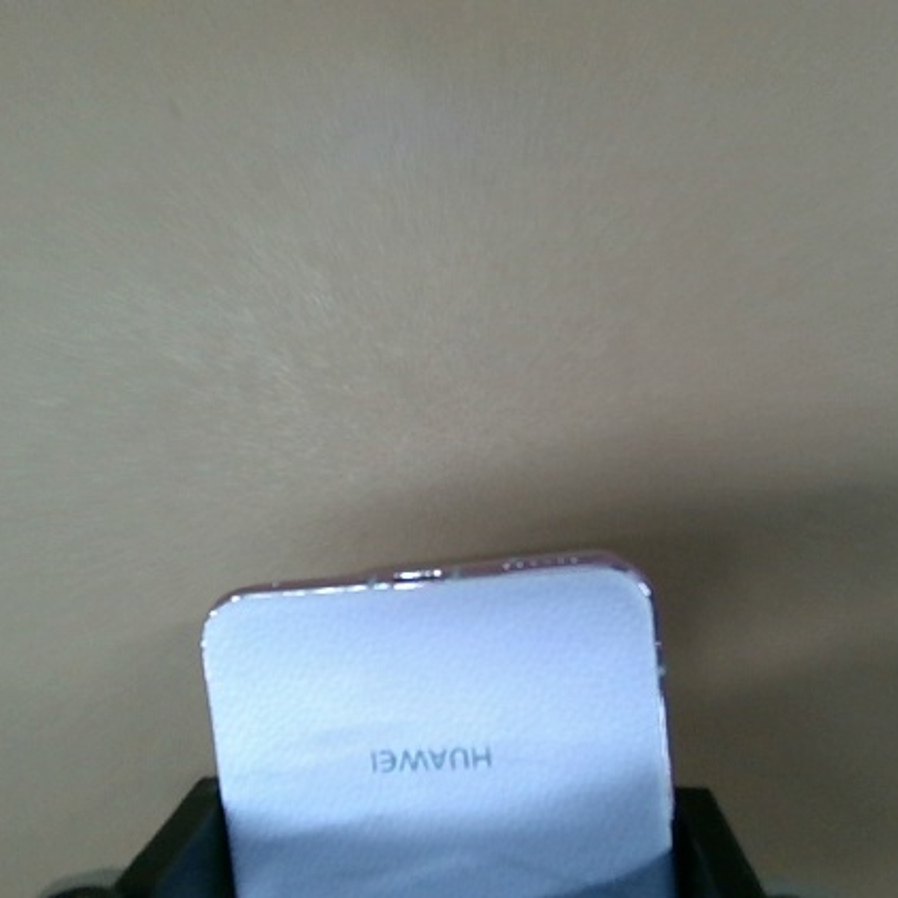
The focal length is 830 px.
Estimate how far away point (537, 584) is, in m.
0.128
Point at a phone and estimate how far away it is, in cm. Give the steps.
Position in the image: (443, 743)
Opposite edges: (228, 820), (671, 781)
Size in pixels = √((671 - 228)² + (820 - 781)²) = 445 px
Physical size ≈ 7.2 cm
Distance from the camera = focal length · physical size / size in pixels = 830 · 7.2 / 445 = 13.4 cm
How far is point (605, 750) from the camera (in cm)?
13.0
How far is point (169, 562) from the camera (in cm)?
17.8
